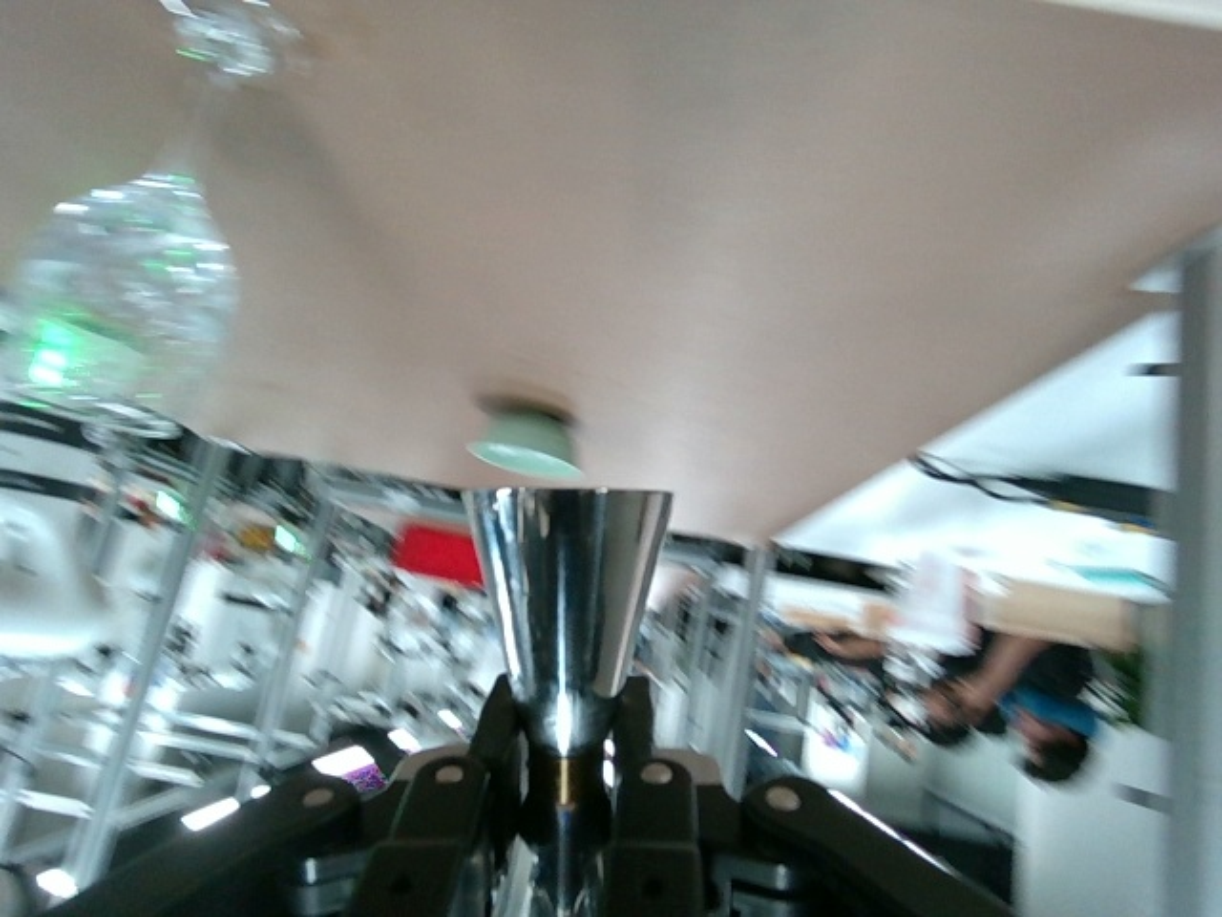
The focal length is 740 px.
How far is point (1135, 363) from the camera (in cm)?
50.2
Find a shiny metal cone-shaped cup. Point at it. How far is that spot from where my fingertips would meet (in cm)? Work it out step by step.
Where the fingertips would meet: pixel (570, 746), depth ≈ 16.4 cm
Shiny metal cone-shaped cup: pixel (566, 554), depth ≈ 13.1 cm
Forward = object depth - fingertip depth = 13.1 - 16.4 = -3.3 cm
Right of the fingertips ≈ 0.1 cm
Down from the fingertips ≈ -4.7 cm
Distance = √(forward² + right² + down²) = √((-3.3)² + 0.1² + (-4.7)²) = 5.7 cm
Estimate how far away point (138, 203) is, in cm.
31.4
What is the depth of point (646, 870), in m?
0.088
